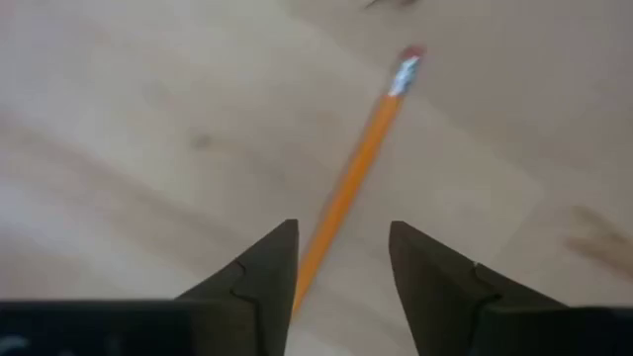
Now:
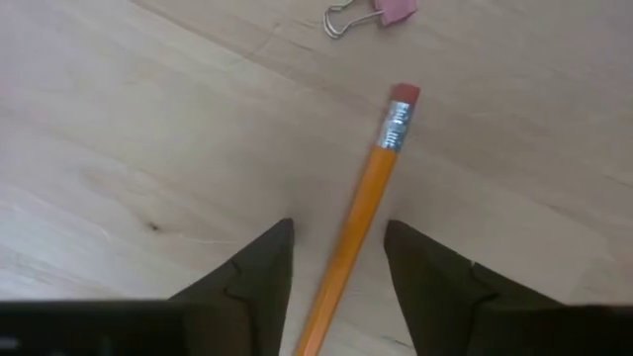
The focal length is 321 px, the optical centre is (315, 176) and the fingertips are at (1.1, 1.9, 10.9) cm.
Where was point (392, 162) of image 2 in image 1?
[397, 104]
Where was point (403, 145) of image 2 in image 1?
[407, 92]
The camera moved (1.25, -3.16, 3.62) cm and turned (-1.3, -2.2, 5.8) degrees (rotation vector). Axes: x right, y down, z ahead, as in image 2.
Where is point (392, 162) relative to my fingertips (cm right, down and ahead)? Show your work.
Same point in image 1: (397, 104)
Lens distortion: small
Without the rotation = (397, 104) rotated by (1.3, 2.2, -5.8) degrees = (403, 87)
Shift in y = 87 - 162 = -75 px
Pixels from centre = 87 - 176 = -89 px
Depth = (focal length * move down - pixels from centre * move ahead) / shift = (321 * (-3.16) - (-89) * 3.62) / (-75) = (-1014.36 - (-322.18)) / (-75) = -692.18 / (-75) = 9.2 cm
Right of the camera = (x - centre x) * depth / focal length = (392 - 315) * 9.2 / 321 = 2.2 cm
Down from the camera = (y - centre y) * depth / focal length = (162 - 176) * 9.2 / 321 = -0.4 cm
Offset = (right, down, depth) - fingertips = (2.2, -0.4, 9.2) - (1.1, 1.9, 10.9) = (1.1, -2.3, -1.7) cm
Between the fingers? no
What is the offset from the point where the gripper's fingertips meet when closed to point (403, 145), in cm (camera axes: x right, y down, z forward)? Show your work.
Same point in image 1: (407, 92)
Lens distortion: small
Without the rotation = (407, 92) rotated by (1.3, 2.2, -5.8) degrees = (412, 73)
Shift in y = 73 - 145 = -72 px
Pixels from centre = 73 - 176 = -103 px
Depth = (focal length * move down - pixels from centre * move ahead) / shift = (321 * (-3.16) - (-103) * 3.62) / (-72) = (-1014.36 - (-372.86)) / (-72) = -641.5 / (-72) = 8.9 cm
Right of the camera = (x - centre x) * depth / focal length = (403 - 315) * 8.9 / 321 = 2.4 cm
Down from the camera = (y - centre y) * depth / focal length = (145 - 176) * 8.9 / 321 = -0.9 cm
Offset = (right, down, depth) - fingertips = (2.4, -0.9, 8.9) - (1.1, 1.9, 10.9) = (1.3, -2.8, -2.0) cm
Between the fingers? no
